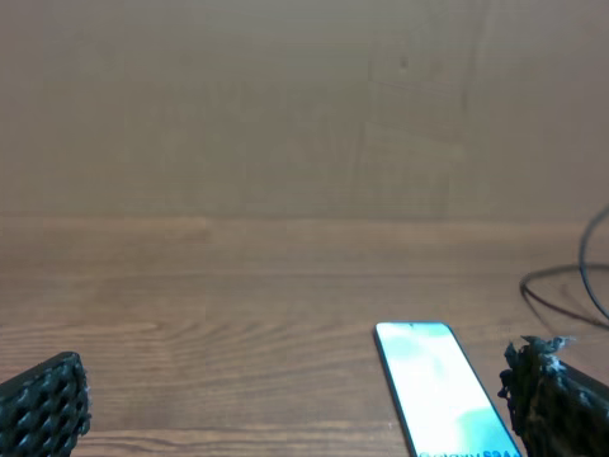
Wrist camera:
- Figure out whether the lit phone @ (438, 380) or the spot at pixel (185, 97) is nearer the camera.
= lit phone @ (438, 380)
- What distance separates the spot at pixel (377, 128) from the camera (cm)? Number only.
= 60
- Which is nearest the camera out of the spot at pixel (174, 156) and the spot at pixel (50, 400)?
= spot at pixel (50, 400)
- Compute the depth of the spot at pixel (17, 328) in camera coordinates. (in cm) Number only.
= 38
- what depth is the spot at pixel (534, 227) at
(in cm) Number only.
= 66
